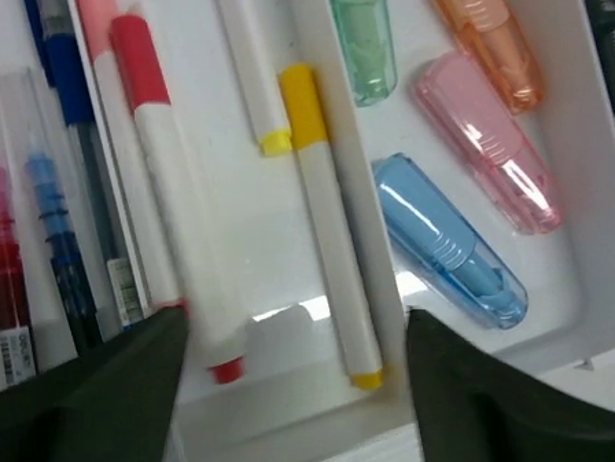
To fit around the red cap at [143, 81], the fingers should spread 1.3 cm.
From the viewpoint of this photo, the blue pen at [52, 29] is 17.6 cm away.
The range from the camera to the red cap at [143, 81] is 17.6 cm.
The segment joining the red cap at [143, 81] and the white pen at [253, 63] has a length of 4.1 cm.
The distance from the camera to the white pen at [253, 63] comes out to 19.6 cm.
